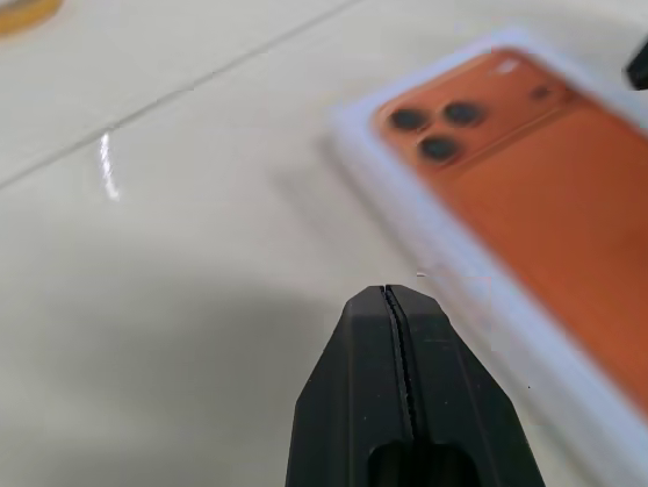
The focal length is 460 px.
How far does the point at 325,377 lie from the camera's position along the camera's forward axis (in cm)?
6.7

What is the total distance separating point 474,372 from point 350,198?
11.7 cm

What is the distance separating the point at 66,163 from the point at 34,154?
16mm

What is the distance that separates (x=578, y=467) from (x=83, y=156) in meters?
0.210

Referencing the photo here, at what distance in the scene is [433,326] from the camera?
73 mm

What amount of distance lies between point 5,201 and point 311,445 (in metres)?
0.175

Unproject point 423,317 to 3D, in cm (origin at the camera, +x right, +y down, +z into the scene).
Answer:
(1.6, 1.2, 7.5)

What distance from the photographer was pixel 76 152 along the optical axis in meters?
0.197

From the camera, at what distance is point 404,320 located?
74 millimetres

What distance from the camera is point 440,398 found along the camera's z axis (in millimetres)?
60

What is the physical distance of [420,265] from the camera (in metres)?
0.154

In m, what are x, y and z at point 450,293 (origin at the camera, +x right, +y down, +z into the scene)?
(0.040, 0.016, 0.143)

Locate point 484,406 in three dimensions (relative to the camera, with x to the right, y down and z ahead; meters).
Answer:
(0.022, 0.022, 0.061)

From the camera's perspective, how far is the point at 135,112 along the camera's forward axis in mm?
217

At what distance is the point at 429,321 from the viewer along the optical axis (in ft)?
0.242

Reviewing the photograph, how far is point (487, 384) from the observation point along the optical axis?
6.5 centimetres

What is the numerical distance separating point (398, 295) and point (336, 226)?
0.086m
